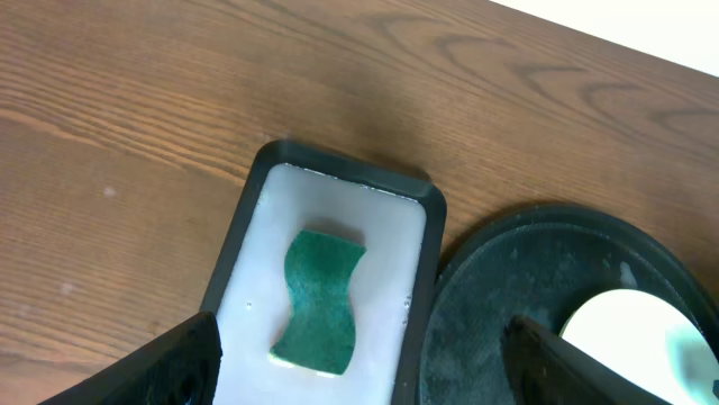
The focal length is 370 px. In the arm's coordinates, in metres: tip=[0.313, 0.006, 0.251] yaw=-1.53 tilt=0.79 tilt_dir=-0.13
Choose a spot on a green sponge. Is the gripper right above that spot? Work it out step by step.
Green sponge: at (316, 344)
Where the gripper would land: (312, 326)
Offset right in the image ~ 0.004 m
Offset up in the image ~ -0.014 m
Image right, in the arm's axes = (cos(yaw), sin(yaw)) = (cos(-1.53), sin(-1.53)) = (0.041, -0.999)
Image up, in the arm's axes = (-sin(yaw), cos(yaw)) = (0.999, 0.041)
Move = offset right * image right + offset up * image up = 0.004 * (0.041, -0.999) + (-0.014) * (0.999, 0.041) = (-0.014, -0.005) m
Goal = tip + move = (0.313, 0.006) + (-0.014, -0.005) = (0.299, 0.001) m
Distance to move = sqrt((-0.014)**2 + (-0.005)**2) = 0.015 m
Lined up (within 0.02 m)? 0.015 < 0.02, so yes
